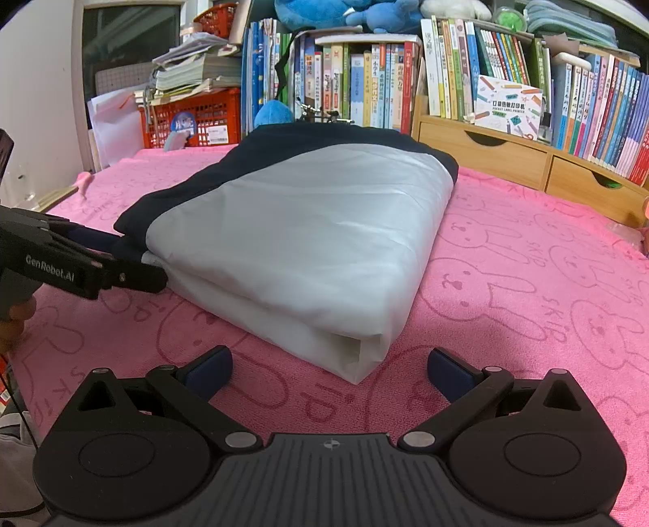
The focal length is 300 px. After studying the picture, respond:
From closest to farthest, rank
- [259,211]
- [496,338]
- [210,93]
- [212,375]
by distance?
[212,375] → [496,338] → [259,211] → [210,93]

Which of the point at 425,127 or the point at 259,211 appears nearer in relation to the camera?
the point at 259,211

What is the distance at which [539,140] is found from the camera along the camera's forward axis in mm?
387

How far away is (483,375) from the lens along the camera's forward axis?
0.289 feet

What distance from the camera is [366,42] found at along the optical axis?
1.437ft

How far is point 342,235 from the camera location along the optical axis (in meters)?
0.168

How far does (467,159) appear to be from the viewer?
443 millimetres

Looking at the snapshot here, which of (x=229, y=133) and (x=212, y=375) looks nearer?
(x=212, y=375)

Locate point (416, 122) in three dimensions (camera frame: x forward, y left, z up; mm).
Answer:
(461, -145, 266)

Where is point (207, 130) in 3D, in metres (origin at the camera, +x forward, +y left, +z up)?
(0.600, 0.282, 0.336)

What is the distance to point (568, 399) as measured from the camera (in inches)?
2.50

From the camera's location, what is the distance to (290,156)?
0.885 ft

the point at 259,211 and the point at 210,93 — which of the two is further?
the point at 210,93

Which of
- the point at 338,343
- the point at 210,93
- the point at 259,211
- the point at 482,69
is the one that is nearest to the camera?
the point at 338,343

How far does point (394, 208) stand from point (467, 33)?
1.578ft

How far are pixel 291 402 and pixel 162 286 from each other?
118 mm

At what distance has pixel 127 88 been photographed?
0.567m

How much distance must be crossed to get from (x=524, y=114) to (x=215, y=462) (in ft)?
1.810

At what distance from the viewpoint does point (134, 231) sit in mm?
193

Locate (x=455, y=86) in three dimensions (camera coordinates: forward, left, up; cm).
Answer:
(44.5, -22.6, 35.0)

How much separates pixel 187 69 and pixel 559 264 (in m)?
0.725

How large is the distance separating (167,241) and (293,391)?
4.74 inches

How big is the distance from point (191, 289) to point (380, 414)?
0.428 ft
